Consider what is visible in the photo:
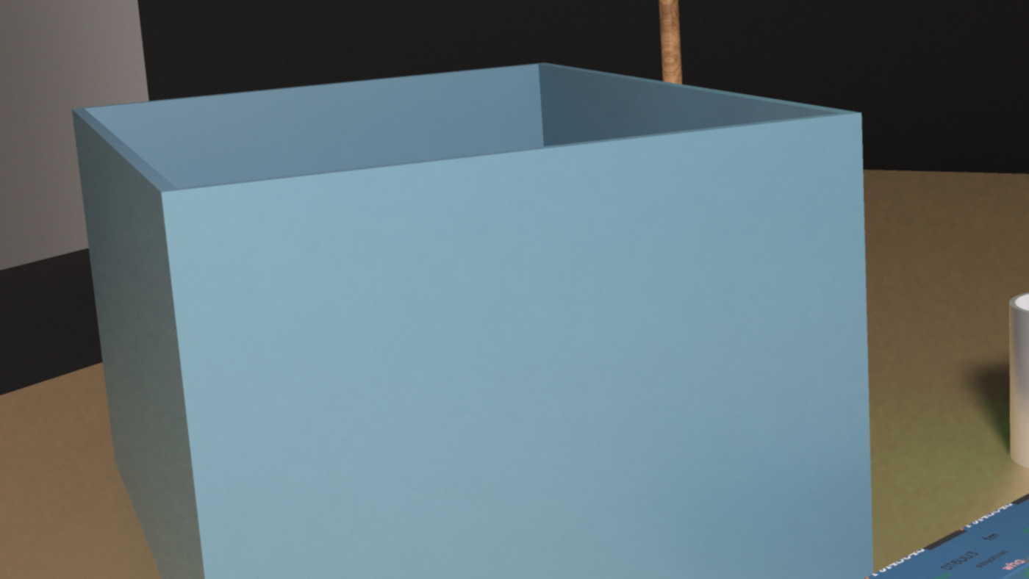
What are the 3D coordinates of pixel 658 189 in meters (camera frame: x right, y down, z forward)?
(0.060, -0.041, 0.712)

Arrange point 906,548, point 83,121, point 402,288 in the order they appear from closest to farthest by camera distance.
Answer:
point 402,288
point 906,548
point 83,121

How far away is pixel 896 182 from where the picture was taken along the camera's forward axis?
1.892 metres

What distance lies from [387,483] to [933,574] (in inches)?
8.90

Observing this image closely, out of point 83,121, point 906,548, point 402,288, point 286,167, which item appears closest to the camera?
point 402,288

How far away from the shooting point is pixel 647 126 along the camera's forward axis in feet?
3.098

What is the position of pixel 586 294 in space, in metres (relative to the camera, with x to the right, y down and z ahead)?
(0.030, 0.002, 0.710)

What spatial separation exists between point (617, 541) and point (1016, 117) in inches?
123.44

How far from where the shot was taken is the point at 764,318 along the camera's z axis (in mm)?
740

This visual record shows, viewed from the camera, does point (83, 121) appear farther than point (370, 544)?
Yes

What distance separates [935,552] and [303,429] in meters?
0.271

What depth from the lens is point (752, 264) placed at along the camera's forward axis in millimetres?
733

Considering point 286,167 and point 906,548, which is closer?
point 906,548

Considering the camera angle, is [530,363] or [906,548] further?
[906,548]

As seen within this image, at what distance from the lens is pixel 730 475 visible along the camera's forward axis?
29.45 inches

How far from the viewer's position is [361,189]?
67.1 cm

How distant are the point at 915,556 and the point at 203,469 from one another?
298 millimetres

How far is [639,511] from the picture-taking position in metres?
0.736

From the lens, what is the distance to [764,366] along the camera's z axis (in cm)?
74.4

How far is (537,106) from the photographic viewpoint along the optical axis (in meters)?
1.106

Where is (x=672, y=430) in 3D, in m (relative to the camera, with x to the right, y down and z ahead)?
(0.068, 0.061, 0.735)

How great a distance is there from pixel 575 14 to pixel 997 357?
3411 mm

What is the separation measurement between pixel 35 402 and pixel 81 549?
330mm
